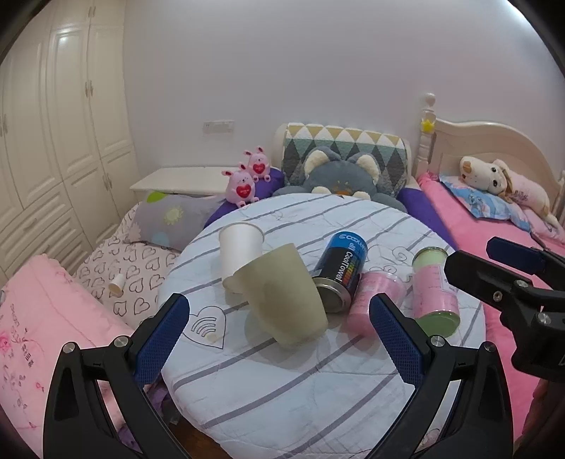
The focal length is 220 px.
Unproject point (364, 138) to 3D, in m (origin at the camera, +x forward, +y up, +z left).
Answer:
(1.013, 0.496, -0.458)

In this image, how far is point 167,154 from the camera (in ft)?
5.059

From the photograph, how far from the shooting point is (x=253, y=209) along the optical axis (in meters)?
0.495

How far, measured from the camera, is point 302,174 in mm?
1033

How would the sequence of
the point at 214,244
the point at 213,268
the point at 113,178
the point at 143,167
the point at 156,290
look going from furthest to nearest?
1. the point at 143,167
2. the point at 113,178
3. the point at 156,290
4. the point at 214,244
5. the point at 213,268

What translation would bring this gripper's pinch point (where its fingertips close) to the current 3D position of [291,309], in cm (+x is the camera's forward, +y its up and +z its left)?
(7.7, -4.2, -1.4)

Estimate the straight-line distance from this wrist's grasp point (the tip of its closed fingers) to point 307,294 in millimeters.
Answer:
99

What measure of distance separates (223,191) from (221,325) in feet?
3.268

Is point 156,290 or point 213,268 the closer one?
point 213,268

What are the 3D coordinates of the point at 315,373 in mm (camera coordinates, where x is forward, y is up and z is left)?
(203, -158, -43)

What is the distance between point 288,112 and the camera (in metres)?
1.155

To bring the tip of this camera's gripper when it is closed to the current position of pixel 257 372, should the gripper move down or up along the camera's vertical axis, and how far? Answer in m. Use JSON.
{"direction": "down", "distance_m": 0.121}

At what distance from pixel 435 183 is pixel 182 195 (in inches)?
58.36

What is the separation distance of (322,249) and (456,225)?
742 mm

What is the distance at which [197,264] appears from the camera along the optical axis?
1.146ft

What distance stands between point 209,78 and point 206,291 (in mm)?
1413

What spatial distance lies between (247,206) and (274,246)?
0.160 metres

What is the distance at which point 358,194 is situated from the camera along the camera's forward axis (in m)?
0.914

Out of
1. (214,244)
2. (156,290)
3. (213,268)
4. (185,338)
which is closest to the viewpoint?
(185,338)

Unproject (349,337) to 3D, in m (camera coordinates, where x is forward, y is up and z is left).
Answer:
(0.239, -0.132, -0.089)

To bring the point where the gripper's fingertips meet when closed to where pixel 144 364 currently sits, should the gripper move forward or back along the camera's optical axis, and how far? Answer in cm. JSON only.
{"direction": "back", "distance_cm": 7.1}

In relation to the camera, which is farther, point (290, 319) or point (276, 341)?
point (276, 341)

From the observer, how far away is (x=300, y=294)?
214mm

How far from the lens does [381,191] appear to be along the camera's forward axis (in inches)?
37.22

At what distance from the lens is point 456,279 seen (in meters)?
0.082

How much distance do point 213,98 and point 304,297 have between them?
144.6 cm

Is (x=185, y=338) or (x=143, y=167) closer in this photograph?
(x=185, y=338)
